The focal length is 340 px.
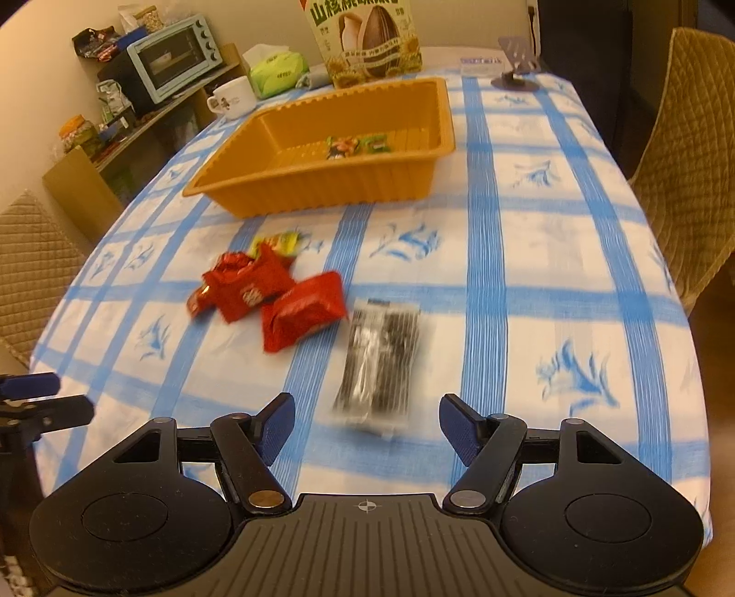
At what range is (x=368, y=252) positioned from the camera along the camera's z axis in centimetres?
28.6

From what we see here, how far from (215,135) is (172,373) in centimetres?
58.3

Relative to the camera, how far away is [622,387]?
0.565ft

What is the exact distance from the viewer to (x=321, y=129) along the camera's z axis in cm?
42.2

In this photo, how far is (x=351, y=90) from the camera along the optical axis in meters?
0.379

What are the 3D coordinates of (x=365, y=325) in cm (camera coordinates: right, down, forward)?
(-0.1, 0.5, 21.7)

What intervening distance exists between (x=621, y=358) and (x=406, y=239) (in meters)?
0.195

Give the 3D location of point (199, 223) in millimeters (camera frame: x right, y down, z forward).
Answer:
(-214, -121, 391)

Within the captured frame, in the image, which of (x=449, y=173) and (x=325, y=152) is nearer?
(x=449, y=173)

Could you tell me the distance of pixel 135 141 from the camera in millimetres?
1152

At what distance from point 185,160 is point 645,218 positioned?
0.750 meters

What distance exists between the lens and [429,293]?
24.8 centimetres

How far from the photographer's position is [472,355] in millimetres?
213

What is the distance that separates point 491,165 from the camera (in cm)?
32.5

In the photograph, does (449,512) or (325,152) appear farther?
(325,152)

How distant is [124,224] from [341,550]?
645mm

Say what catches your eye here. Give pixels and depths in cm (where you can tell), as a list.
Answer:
- oven (169, 60): 92.2 cm
- phone stand (516, 64): 40.8 cm
- orange tray (367, 185): 29.9 cm
- black-and-clear packet (381, 362)

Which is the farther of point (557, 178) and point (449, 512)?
point (557, 178)
